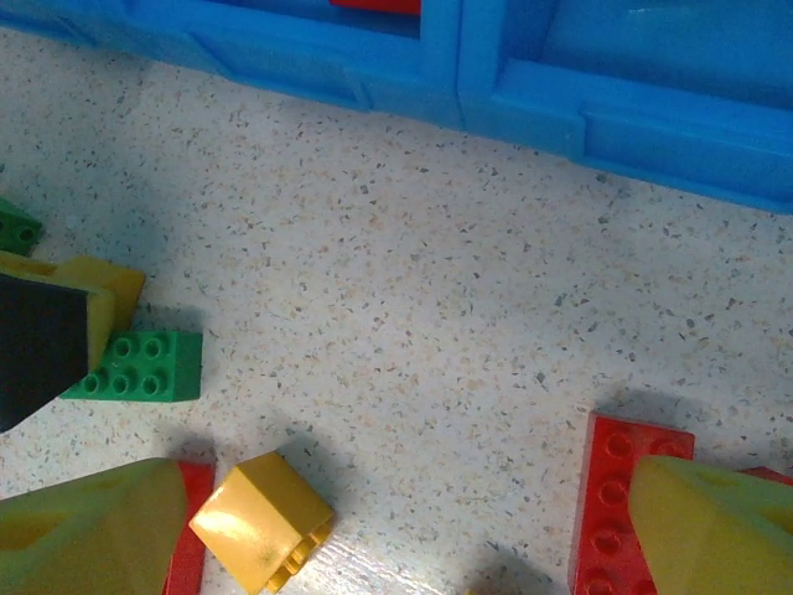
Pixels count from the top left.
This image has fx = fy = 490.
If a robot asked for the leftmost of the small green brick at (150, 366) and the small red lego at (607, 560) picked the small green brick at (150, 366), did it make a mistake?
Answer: No.
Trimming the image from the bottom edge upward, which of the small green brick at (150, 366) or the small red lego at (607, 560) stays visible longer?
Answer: The small green brick.
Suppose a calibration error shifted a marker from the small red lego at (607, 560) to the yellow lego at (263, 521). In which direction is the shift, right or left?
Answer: Left.
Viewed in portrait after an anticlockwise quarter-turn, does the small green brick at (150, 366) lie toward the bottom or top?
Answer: Bottom.
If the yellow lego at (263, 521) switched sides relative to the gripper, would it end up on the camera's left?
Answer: No.
